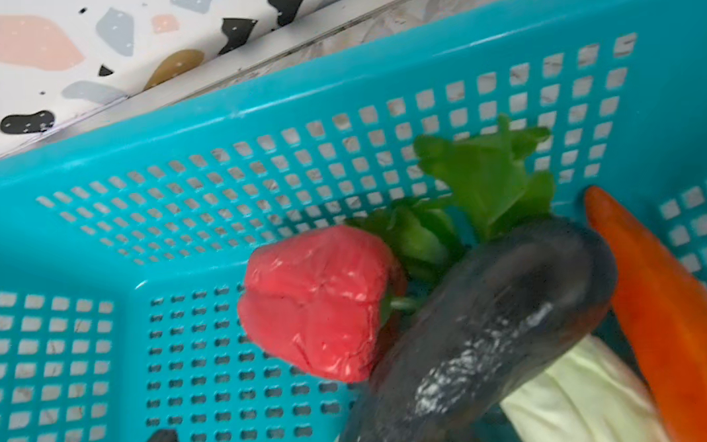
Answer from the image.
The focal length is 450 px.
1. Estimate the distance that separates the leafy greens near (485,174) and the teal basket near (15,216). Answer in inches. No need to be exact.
roughly 9 in
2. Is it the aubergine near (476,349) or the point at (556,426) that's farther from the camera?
the point at (556,426)
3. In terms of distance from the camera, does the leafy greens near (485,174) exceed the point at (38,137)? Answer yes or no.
no
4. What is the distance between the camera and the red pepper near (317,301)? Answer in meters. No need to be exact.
roughly 0.19 m
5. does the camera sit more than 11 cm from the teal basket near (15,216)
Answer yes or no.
yes
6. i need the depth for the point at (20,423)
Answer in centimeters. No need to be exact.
roughly 21 cm
